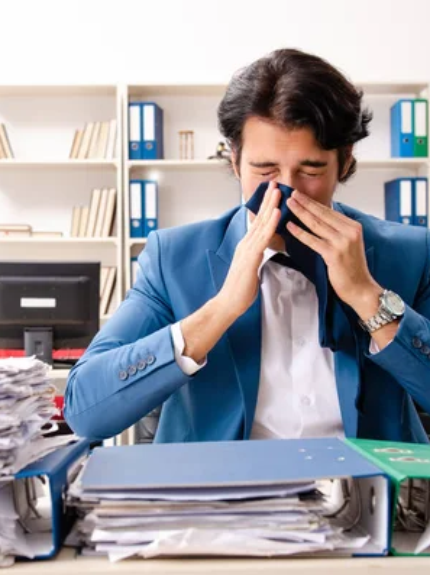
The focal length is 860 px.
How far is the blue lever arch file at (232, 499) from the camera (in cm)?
83.3
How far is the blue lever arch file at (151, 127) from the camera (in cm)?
446.9
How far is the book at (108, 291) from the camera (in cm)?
444.5
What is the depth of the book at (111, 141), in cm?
450.8
